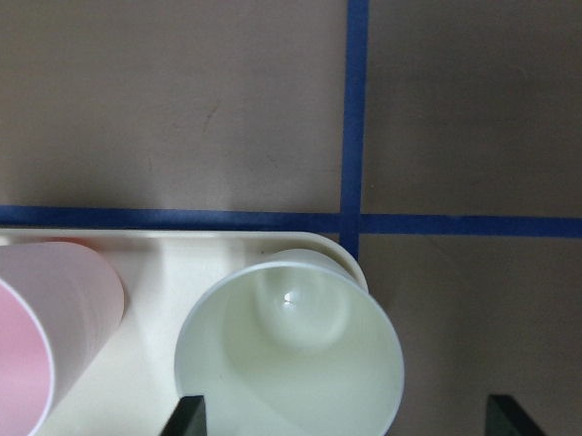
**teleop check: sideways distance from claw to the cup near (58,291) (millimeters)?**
left 110 millimetres

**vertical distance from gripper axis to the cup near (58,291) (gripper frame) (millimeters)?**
up 36 millimetres

